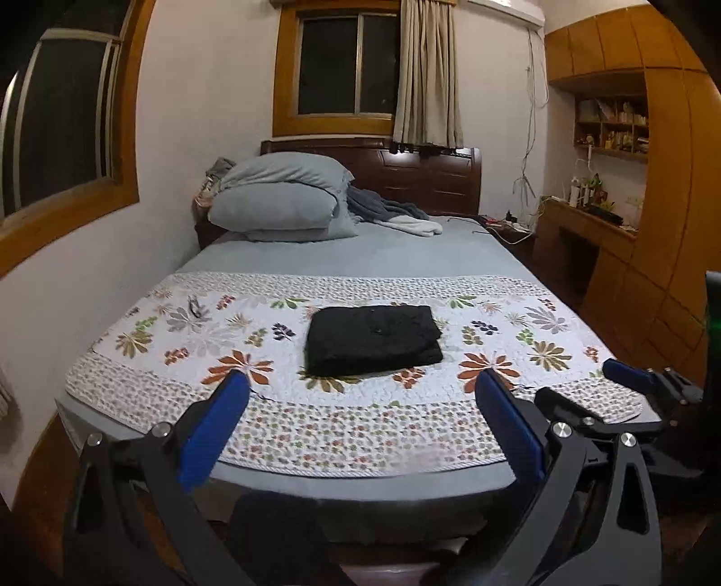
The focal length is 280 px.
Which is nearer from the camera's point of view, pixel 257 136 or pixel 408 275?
pixel 408 275

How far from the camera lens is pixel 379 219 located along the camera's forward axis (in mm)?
1721

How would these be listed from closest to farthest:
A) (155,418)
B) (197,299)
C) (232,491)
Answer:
1. (232,491)
2. (155,418)
3. (197,299)

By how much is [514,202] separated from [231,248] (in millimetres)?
2335

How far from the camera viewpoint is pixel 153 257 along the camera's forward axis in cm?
145.7

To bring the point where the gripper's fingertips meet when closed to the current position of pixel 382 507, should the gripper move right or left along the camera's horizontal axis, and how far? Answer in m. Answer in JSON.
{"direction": "right", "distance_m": 0.036}

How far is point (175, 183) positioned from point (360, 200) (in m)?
1.380

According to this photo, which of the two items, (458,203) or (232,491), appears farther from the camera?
(458,203)

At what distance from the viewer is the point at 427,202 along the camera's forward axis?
6.874ft

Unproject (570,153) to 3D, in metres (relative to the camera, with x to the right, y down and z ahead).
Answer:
(2.096, -1.449, 1.916)

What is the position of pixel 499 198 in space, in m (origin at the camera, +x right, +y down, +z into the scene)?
(1.234, -0.883, 2.164)

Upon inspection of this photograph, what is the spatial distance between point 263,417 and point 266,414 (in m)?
0.011

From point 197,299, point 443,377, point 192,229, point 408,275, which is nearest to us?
point 443,377

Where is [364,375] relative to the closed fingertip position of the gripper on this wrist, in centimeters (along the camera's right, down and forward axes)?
(0.5, 14.9, 50.2)

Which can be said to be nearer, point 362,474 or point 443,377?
point 362,474

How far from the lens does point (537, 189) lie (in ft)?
6.935

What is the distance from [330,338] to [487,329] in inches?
18.82

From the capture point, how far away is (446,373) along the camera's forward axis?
2.080ft

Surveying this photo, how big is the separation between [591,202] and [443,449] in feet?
9.199

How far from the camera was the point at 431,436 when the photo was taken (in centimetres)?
48.1

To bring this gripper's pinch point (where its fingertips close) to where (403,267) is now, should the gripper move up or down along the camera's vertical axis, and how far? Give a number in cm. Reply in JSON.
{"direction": "up", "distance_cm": 16.7}

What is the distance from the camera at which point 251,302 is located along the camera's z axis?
91.0 cm

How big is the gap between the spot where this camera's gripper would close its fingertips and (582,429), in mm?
121

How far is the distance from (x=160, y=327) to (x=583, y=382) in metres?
1.250

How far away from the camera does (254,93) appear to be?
1765 mm

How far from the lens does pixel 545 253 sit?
7.075ft

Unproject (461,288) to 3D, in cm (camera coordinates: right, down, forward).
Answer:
(38.5, -3.4, 103.8)
